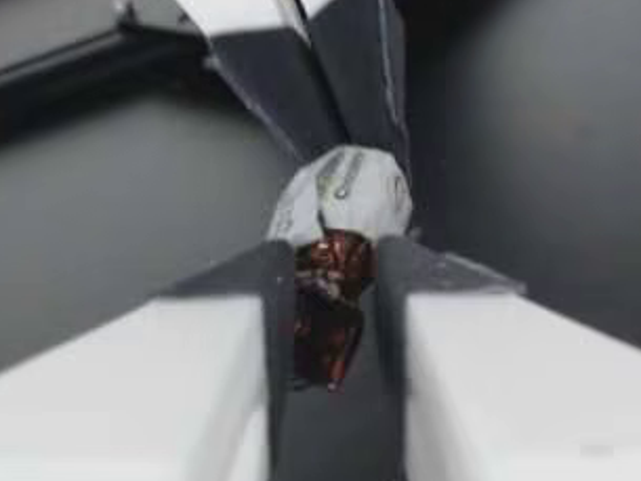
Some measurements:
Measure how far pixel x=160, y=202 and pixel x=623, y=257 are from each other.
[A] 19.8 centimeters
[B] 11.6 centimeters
A
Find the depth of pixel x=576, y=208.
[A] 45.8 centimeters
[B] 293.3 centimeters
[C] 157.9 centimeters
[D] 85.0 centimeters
A
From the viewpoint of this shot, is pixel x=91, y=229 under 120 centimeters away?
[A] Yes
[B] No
A
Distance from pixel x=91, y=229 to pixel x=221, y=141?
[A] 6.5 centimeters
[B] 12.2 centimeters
A
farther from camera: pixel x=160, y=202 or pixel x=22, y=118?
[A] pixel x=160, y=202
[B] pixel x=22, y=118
B
